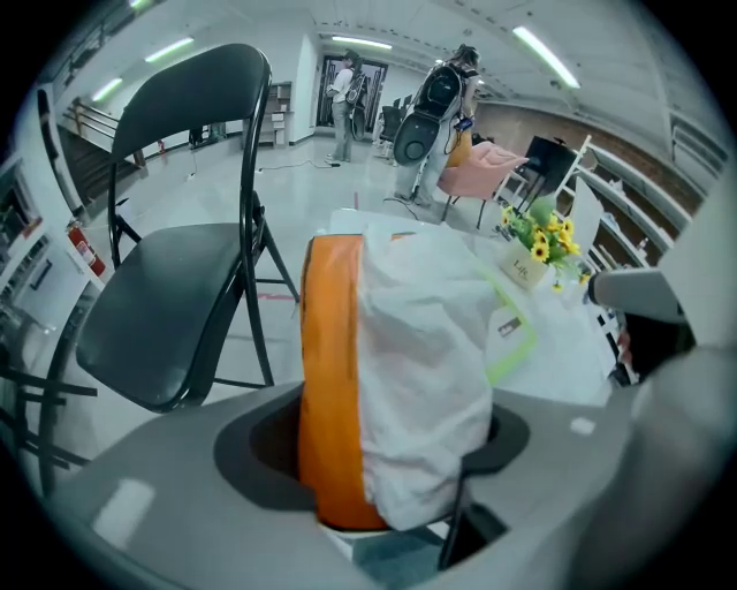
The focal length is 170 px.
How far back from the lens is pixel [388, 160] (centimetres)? Maybe 277.6 centimetres.
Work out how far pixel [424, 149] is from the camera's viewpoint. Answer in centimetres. Its depth is about 112.2 centimetres.
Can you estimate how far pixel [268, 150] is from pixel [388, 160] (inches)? Looks like 85.6 inches.
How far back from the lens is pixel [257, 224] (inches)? About 10.5 inches from the camera.
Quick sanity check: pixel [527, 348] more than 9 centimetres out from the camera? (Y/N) Y
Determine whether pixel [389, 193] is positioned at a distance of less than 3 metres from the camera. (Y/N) Y
